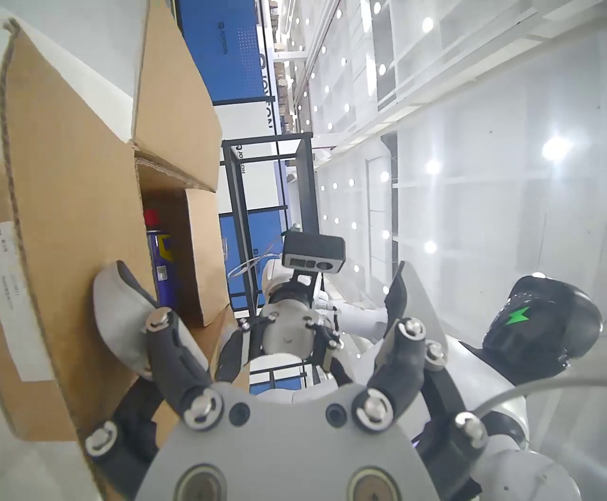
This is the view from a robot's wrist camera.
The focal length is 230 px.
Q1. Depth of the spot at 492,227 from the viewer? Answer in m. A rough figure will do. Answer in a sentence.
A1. The range from the camera to the spot at 492,227 is 3.75 metres.

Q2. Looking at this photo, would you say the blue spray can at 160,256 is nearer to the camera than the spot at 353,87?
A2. yes

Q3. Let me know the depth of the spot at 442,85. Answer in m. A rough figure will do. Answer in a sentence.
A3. The spot at 442,85 is at a depth of 3.63 metres.

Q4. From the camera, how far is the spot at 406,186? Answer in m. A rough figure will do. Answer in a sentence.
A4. From where the picture was taken, the spot at 406,186 is about 4.93 metres away.

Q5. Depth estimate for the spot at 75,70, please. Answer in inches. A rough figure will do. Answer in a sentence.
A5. The range from the camera to the spot at 75,70 is 11 inches.

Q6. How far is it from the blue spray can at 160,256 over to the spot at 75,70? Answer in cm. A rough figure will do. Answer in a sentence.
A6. As the crow flies, the blue spray can at 160,256 to the spot at 75,70 is 30 centimetres.

